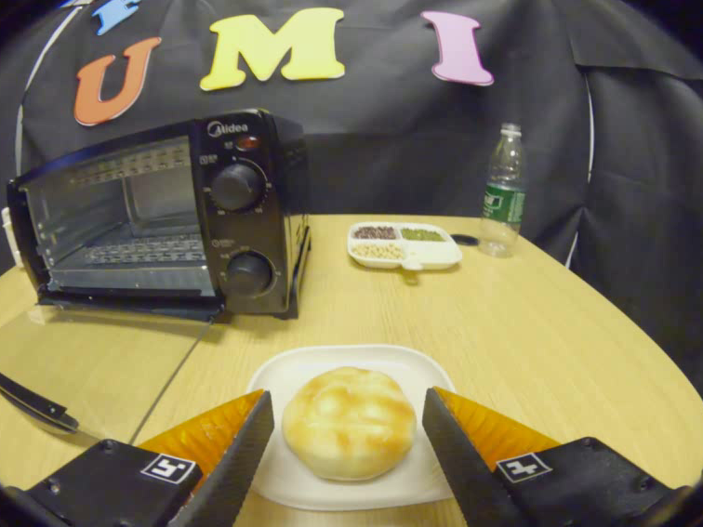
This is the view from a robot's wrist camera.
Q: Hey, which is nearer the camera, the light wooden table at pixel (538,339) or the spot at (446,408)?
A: spot at (446,408)
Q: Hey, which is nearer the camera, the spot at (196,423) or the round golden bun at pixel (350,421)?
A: spot at (196,423)
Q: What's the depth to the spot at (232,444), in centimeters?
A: 8.5
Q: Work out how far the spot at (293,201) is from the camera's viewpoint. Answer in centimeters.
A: 27.0
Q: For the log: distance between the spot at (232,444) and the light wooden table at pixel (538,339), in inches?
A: 10.8
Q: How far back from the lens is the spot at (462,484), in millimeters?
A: 71
